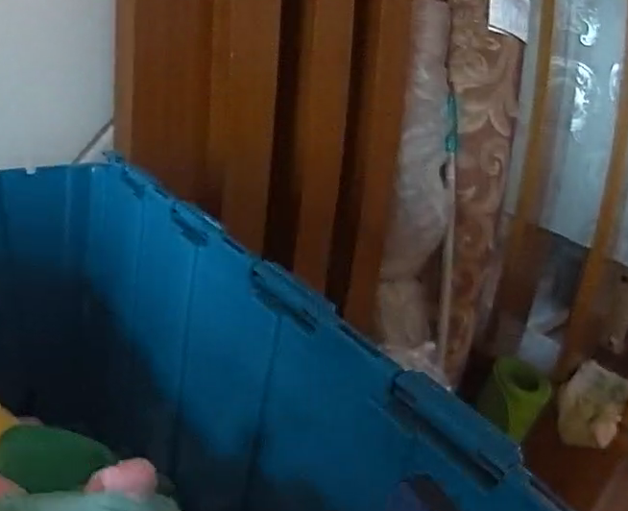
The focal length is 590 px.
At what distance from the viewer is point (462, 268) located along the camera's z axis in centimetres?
115.3

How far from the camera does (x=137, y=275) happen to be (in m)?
0.44

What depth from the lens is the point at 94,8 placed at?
0.72m

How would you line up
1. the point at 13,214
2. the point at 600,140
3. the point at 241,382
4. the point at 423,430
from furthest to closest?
1. the point at 600,140
2. the point at 13,214
3. the point at 241,382
4. the point at 423,430

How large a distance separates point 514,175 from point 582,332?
0.36m

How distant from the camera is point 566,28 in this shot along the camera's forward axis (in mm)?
1152

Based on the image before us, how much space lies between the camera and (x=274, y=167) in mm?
871

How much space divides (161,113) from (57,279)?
285mm

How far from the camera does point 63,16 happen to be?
69.2 cm

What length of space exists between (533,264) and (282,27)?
87.0 cm

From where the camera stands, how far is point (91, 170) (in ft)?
1.72

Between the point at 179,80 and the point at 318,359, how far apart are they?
55.7cm

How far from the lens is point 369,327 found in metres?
1.10

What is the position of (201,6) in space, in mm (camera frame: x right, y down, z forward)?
(-128, -322, 708)

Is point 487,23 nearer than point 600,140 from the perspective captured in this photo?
Yes

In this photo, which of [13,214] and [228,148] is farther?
[228,148]

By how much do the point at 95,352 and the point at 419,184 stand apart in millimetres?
638

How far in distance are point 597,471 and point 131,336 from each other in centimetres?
114.8

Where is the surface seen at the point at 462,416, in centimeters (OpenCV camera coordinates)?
(5.6, 5.5, 20.4)

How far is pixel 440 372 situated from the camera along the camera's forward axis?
98.2 centimetres

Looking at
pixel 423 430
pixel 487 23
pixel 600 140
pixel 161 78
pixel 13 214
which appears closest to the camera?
pixel 423 430

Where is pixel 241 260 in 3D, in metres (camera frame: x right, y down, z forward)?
(-0.039, 0.003, 0.318)

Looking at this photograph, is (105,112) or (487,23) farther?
(487,23)
